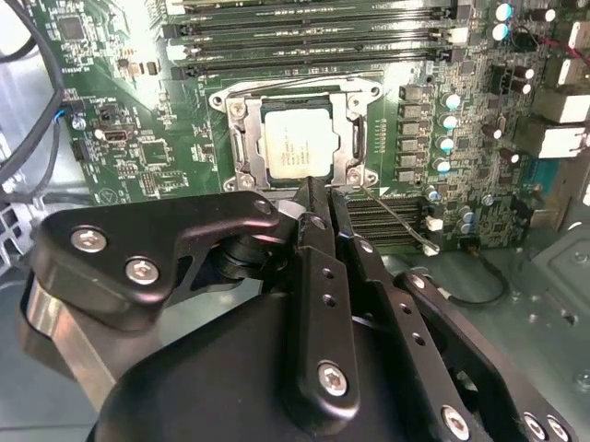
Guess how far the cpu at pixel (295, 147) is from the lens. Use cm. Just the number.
22.7

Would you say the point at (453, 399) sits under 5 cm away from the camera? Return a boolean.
false

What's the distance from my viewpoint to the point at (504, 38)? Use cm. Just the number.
20.5

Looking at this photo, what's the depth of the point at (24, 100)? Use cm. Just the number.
23.2

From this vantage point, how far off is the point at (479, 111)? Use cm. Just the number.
22.5

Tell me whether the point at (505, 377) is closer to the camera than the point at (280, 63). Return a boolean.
true

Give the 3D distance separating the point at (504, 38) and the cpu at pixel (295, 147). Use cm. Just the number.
13.4

